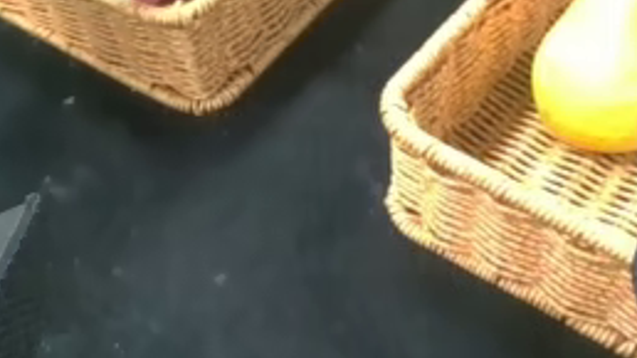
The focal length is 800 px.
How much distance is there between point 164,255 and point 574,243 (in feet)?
0.617

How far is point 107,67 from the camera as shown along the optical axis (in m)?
0.459

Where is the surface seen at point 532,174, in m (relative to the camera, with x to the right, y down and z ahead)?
(0.100, -0.001, 0.384)

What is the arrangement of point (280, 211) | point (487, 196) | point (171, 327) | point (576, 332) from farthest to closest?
point (280, 211)
point (171, 327)
point (576, 332)
point (487, 196)

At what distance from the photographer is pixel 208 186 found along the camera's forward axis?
1.330ft

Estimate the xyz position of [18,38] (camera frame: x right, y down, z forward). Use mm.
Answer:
(-184, -85, 496)

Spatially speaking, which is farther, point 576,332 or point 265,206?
point 265,206

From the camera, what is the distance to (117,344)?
353 millimetres

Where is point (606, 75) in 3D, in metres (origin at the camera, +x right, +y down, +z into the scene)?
(0.120, -0.042, 0.348)

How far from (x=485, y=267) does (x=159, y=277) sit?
14.9 cm

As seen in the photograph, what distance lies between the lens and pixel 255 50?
0.442 m

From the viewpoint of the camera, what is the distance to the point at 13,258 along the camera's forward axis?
0.354 ft

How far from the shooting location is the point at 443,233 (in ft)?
1.158

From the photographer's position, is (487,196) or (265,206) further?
(265,206)

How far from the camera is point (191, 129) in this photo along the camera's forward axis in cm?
43.2

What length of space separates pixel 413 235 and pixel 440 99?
62 mm

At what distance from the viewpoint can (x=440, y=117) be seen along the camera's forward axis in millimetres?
378

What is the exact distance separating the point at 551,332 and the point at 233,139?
0.188 m

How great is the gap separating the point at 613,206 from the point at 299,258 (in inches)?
5.68

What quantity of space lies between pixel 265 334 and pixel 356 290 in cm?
4.5

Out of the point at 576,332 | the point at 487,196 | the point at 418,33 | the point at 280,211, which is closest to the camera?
the point at 487,196

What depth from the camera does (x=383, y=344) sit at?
0.339 m

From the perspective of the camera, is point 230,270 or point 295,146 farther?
point 295,146
